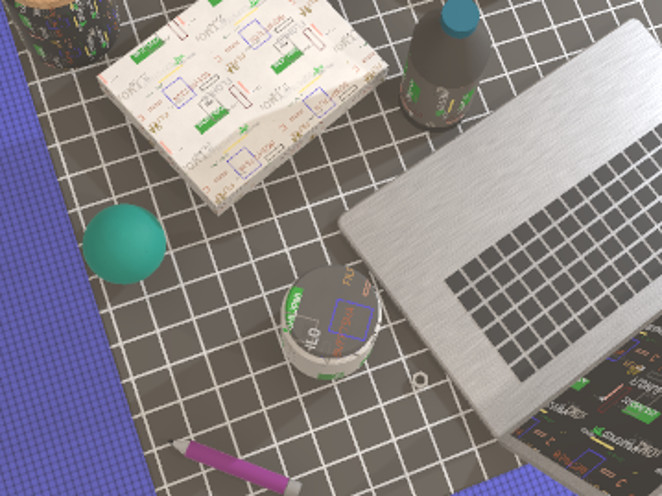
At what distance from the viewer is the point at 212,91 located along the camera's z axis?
1077 millimetres

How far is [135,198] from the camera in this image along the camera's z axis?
108.6 centimetres

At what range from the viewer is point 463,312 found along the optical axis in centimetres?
105.8

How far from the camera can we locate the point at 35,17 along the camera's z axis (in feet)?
3.299

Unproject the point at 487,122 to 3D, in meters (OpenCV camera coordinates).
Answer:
(0.142, -0.114, 1.102)

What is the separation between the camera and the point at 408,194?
1.082 meters

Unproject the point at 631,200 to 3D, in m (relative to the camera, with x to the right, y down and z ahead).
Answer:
(0.272, -0.043, 1.087)

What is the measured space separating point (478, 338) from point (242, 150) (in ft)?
0.853

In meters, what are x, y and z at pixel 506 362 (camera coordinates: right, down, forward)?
(0.150, 0.099, 1.048)

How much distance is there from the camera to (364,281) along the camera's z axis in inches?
37.96

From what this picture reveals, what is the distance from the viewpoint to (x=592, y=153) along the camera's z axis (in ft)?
3.602

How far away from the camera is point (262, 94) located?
1078mm

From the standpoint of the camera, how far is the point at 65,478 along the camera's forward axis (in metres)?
1.726

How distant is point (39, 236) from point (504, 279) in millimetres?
933
